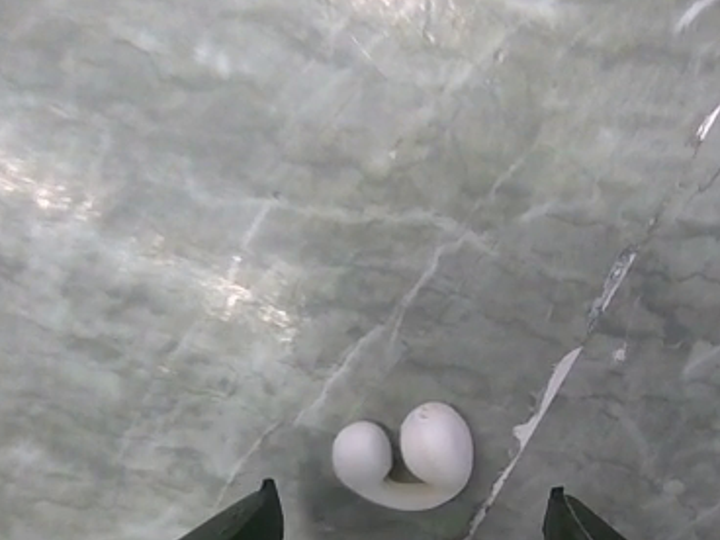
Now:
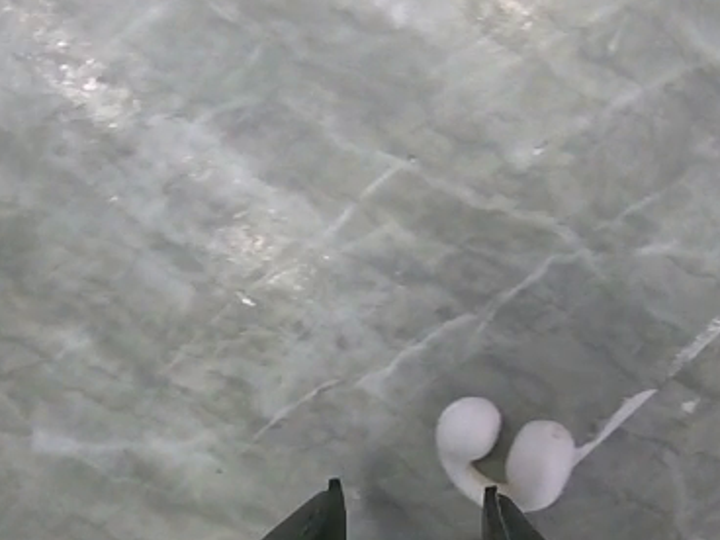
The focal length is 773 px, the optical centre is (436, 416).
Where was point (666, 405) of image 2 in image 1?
[596, 360]
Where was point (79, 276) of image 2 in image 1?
[13, 394]
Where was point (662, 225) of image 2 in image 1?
[535, 188]
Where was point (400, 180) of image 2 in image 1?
[273, 219]
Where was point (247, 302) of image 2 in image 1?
[170, 373]
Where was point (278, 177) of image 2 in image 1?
[162, 249]
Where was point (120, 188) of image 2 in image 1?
[24, 302]
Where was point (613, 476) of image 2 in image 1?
[567, 442]
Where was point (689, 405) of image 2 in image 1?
[619, 353]
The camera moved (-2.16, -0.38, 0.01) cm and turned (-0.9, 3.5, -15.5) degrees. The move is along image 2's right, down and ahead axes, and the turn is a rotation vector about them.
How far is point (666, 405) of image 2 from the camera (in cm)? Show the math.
In image 1: (596, 360)
Lens distortion: small
With the camera's turn undone = (596, 360) rotated by (0.9, -3.5, 15.5) degrees = (559, 387)
Shift in x = 559 - 666 = -107 px
Pixels from centre = 559 - 436 = 123 px
Depth = (focal length * move right - pixels from centre * move ahead) / shift = (773 * (-2.16) - 123 * 0.01) / (-107) = (-1669.68 - 1.23) / (-107) = -1670.91 / (-107) = 15.6 cm
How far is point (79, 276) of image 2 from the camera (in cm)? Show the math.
In image 1: (13, 394)
Lens distortion: small
With the camera's turn undone = (13, 394) rotated by (0.9, -3.5, 15.5) degrees = (-27, 258)
Shift in x = -27 - 79 = -106 px
Pixels from centre = -27 - 436 = -463 px
Depth = (focal length * move right - pixels from centre * move ahead) / shift = (773 * (-2.16) - (-463) * 0.01) / (-106) = (-1669.68 - (-4.63)) / (-106) = -1665.05 / (-106) = 15.7 cm
